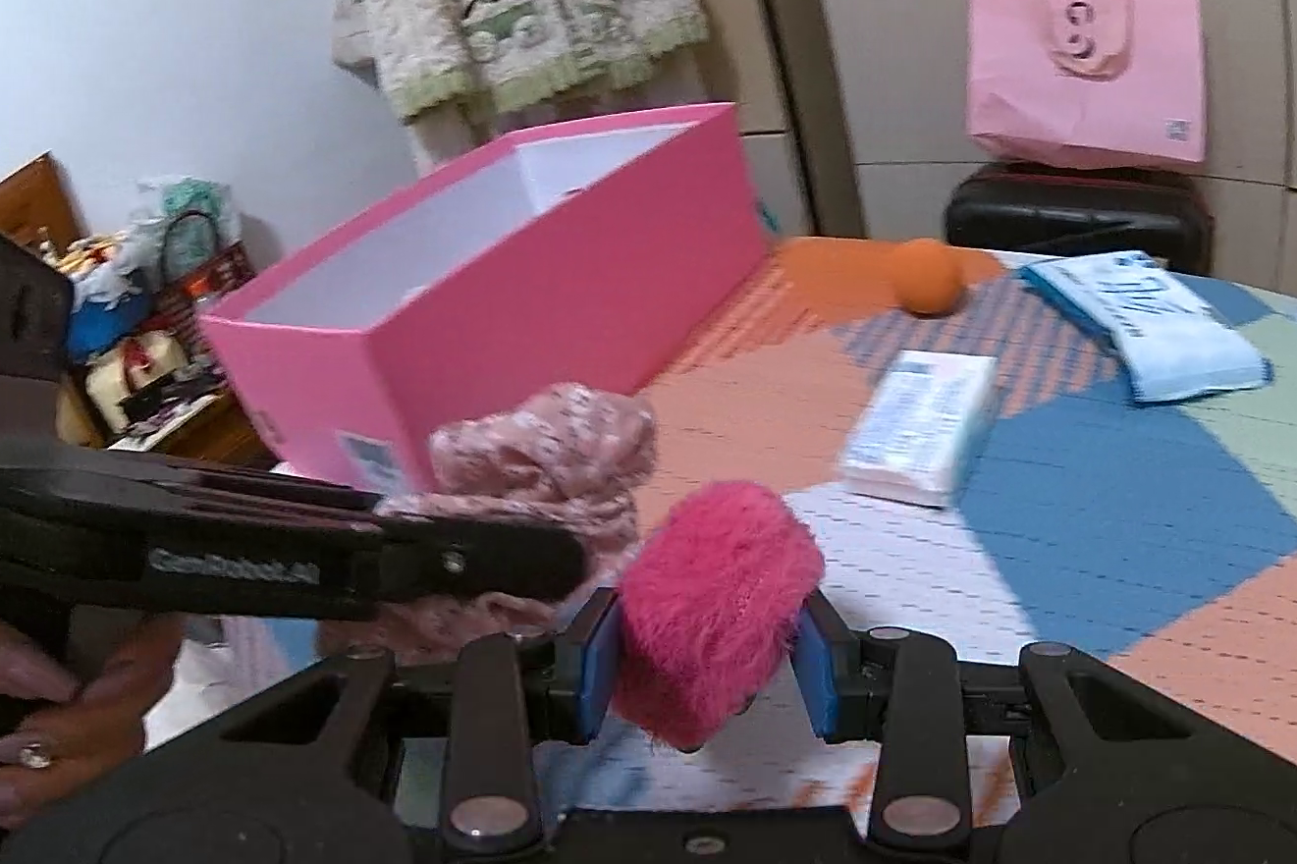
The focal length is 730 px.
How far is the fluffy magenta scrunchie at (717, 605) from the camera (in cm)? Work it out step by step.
Actual size ≈ 5.3 cm
Edges: (634, 723), (779, 497)
Size in pixels = √((779 − 634)² + (723 − 497)²) = 269 px
Distance from the camera = focal length × actual size / size in pixels = 730 × 5.3 / 269 = 14.4 cm
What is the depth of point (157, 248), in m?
1.017
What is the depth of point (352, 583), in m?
0.128
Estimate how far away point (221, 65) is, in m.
1.100
